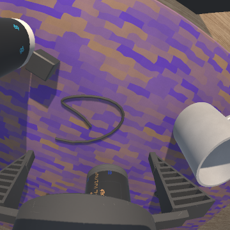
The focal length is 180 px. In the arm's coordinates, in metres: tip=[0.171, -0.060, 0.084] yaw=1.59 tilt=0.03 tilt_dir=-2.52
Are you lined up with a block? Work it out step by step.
Block: at (42, 64)
Going straight down, the gripper lands at: (94, 118)
Error right in the picture ≈ -0.052 m
Error up in the picture ≈ 0.074 m
Picture right, in the arm's axes = (cos(yaw), sin(yaw)) = (cos(1.59), sin(1.59)) = (-0.019, 1.000)
Picture up, in the arm's axes = (-sin(yaw), cos(yaw)) = (-1.000, -0.019)
Move = error right × picture right + error up × picture up = -0.052 × (-0.019, 1.000) + 0.074 × (-1.000, -0.019) = (-0.073, -0.053) m
Goal = tip + move = (0.171, -0.060) + (-0.073, -0.053) = (0.098, -0.113) m
Length of the move = √((-0.073)² + (-0.053)²) = 0.090 m
Lined up (within 0.02 m)? 0.090 ≥ 0.02, so no
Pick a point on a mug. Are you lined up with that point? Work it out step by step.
Mug: at (207, 134)
Going straight down, the gripper lands at: (94, 118)
Error right in the picture ≈ 0.118 m
Error up in the picture ≈ 0.017 m, ignoring height (the point only appears below the landing spot because of the viewpoint)
Picture right, in the arm's axes = (cos(yaw), sin(yaw)) = (cos(1.59), sin(1.59)) = (-0.019, 1.000)
Picture up, in the arm's axes = (-sin(yaw), cos(yaw)) = (-1.000, -0.019)
Move = error right × picture right + error up × picture up = 0.118 × (-0.019, 1.000) + 0.017 × (-1.000, -0.019) = (-0.019, 0.118) m
Goal = tip + move = (0.171, -0.060) + (-0.019, 0.118) = (0.152, 0.058) m
Length of the move = √((-0.019)² + 0.118²) = 0.120 m
Lined up (within 0.02 m)? 0.120 ≥ 0.02, so no
